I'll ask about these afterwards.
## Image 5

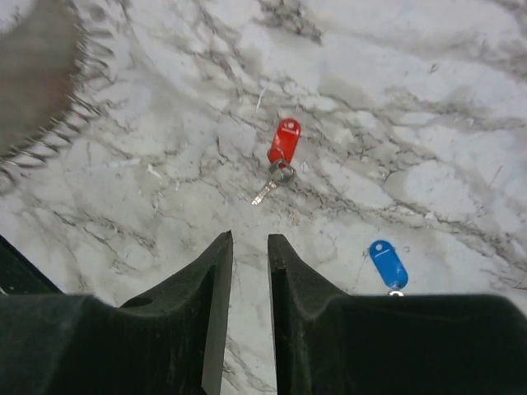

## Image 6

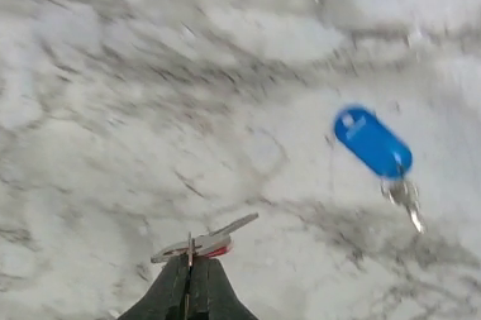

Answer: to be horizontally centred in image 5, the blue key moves left.
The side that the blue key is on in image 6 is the right.
